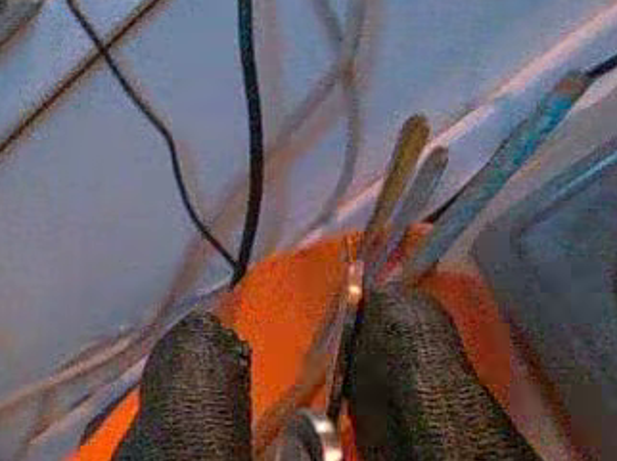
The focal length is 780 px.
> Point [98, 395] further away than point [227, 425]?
yes
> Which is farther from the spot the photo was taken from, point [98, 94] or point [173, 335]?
point [98, 94]
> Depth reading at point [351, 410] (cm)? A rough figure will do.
9
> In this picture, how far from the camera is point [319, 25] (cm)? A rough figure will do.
42
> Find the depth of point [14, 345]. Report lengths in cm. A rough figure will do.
49
